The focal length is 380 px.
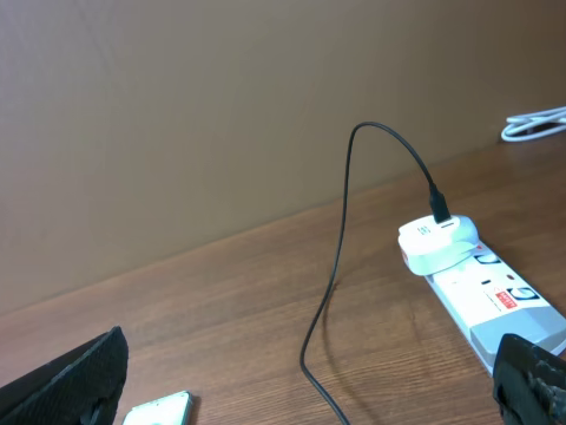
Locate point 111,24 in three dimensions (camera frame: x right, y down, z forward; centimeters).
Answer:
(-23.2, -25.6, 53.3)

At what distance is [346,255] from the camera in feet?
1.551

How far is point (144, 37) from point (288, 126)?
0.233m

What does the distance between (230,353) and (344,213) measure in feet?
0.855

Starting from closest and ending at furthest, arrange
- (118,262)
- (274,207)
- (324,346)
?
1. (324,346)
2. (274,207)
3. (118,262)

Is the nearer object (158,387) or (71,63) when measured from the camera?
(158,387)

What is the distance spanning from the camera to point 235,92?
0.567 meters

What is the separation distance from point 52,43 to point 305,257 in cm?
45.6

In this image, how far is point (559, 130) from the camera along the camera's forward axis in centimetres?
53.6

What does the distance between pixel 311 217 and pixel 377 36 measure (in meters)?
0.282

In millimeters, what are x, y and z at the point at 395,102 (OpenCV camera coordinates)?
(171, -167, 567)

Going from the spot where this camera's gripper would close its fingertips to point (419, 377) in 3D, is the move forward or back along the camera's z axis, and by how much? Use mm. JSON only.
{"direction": "forward", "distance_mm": 190}

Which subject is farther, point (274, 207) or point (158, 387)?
point (274, 207)

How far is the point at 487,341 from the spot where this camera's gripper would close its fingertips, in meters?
0.222

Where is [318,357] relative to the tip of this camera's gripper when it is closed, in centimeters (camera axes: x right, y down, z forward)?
(2.6, 9.6, 24.9)

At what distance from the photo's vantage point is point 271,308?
1.431 feet

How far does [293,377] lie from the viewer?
33.5 centimetres

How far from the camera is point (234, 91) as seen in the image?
0.567 m

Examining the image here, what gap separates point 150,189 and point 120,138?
89mm

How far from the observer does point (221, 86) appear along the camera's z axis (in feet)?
1.852

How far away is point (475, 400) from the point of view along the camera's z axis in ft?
0.822

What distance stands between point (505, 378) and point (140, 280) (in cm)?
62.7

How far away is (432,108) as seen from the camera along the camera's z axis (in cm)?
57.0

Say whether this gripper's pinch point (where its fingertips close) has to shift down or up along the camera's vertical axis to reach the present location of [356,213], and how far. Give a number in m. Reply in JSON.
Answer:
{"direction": "up", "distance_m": 0.034}

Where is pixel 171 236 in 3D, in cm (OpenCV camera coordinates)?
(-18.9, 4.1, 67.0)

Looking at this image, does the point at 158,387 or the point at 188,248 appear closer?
the point at 158,387

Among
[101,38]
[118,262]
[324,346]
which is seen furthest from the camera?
[118,262]
